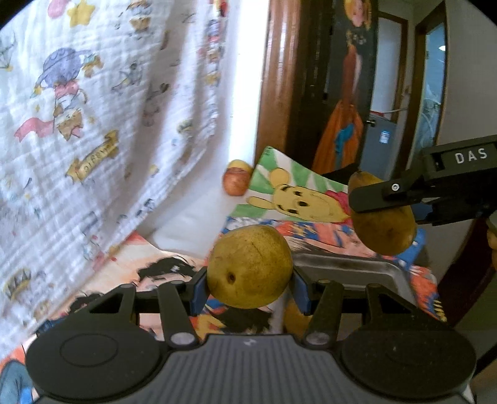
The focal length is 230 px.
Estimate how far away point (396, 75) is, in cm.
167.7
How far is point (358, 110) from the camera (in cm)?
106.5
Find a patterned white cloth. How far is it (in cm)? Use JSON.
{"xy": [109, 87], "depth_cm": 17.1}
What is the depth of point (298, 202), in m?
0.52
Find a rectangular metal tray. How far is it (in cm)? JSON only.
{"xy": [354, 272], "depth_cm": 32.0}
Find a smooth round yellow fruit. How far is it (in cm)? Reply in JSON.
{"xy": [251, 264], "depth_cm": 11.7}
